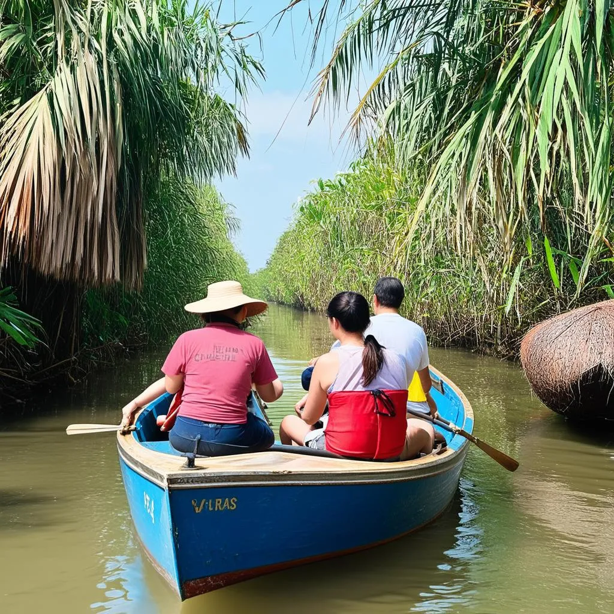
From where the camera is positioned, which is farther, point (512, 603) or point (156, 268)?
point (156, 268)

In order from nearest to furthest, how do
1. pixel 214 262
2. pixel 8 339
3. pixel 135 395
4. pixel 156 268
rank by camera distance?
pixel 8 339 → pixel 135 395 → pixel 156 268 → pixel 214 262

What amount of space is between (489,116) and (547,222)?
4.03 m

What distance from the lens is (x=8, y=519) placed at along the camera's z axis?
4.89m

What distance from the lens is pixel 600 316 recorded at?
7.12 meters

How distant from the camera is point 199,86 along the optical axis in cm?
979

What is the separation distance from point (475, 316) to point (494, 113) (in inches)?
296

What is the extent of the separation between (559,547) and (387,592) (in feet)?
4.15

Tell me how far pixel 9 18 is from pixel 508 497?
6.98m

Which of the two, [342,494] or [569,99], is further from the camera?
[569,99]

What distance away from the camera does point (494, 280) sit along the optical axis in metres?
11.0

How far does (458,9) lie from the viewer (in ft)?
23.7

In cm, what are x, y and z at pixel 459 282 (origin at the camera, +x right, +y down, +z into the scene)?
(262, -43, 1296)

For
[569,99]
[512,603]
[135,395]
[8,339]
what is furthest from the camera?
[135,395]

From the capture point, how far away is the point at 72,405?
8727 millimetres

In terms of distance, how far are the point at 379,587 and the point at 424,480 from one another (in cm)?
73

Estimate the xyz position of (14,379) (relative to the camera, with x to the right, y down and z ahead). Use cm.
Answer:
(-343, 85, 887)

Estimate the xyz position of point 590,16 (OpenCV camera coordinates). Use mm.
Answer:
(2138, -2188, 5691)

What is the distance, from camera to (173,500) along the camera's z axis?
332cm

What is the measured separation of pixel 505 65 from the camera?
21.7 ft

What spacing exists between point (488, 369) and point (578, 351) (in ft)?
17.0

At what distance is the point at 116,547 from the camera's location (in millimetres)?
4488

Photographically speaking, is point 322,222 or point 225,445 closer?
point 225,445
